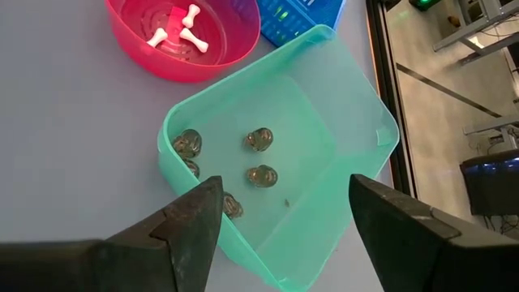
1. The teal bin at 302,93, left of the hand or right of it? Answer in JSON.
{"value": "right"}
2. The teal bin — how far ahead of the fingertips along the approach axis, in cm? Answer in JSON.
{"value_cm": 19.1}
3. Left or right of the gripper: the small white bone at 186,35? Answer in JSON.
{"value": "left"}
4. find the forward offset of the small white bone at 186,35 from the fingertips along the gripper's pointing direction
I need it in cm. Answer in JSON.
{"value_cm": 14.4}
5. In this camera frame, is the small white bone at 186,35 above or below where the gripper is pointing, i.e. should it move up or down? Answer in JSON.
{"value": "up"}
